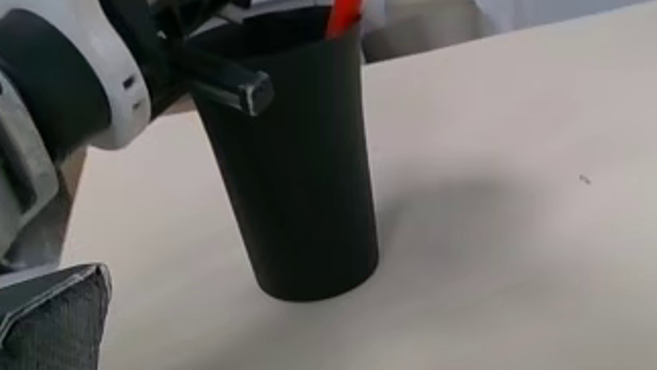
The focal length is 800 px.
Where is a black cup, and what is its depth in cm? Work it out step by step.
Location: (293, 161)
Edges: (218, 162), (368, 149)
Size in the image = sqrt((368 - 218)^2 + (162 - 149)^2) = 151 px
Actual size: about 6.3 cm
Depth = focal length * actual size / size in the image = 800 * 6.3 / 151 = 33.4 cm
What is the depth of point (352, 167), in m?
0.33
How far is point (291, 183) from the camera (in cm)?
32.1
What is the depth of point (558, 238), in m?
0.36
